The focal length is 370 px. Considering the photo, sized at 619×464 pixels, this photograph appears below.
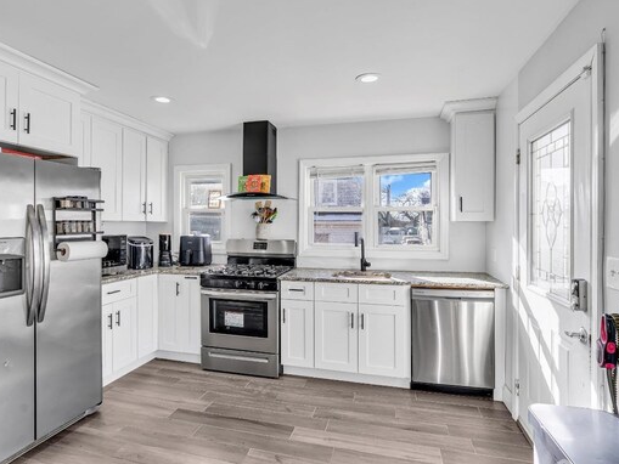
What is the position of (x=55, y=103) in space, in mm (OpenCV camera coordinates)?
(-1840, -926, 2598)

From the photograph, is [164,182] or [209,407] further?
[164,182]

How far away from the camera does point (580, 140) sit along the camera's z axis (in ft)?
5.89

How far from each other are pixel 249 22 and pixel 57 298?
2.04m

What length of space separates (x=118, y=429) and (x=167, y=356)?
1356mm

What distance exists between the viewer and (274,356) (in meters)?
3.38

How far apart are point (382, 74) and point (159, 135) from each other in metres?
2.72

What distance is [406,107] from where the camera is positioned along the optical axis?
347 cm

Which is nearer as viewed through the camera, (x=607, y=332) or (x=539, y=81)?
(x=607, y=332)

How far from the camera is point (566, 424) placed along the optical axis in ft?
4.33

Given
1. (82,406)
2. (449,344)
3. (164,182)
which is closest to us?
(82,406)

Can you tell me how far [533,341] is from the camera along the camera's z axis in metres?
2.40

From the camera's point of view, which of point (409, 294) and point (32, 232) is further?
point (409, 294)

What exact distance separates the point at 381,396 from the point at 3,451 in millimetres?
2538

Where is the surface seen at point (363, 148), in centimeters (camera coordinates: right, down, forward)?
(56, -88, 392)

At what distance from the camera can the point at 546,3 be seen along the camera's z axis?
1.89 m

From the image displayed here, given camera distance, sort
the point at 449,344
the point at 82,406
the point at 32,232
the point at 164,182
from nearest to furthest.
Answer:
the point at 32,232 < the point at 82,406 < the point at 449,344 < the point at 164,182

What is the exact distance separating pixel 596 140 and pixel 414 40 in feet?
3.71

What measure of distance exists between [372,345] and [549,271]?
1.51 meters

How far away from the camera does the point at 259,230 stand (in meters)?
4.10

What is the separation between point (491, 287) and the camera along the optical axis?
2966 millimetres

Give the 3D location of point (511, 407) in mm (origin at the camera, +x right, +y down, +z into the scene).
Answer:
(1470, 1286, 2738)

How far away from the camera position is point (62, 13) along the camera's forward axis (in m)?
1.87
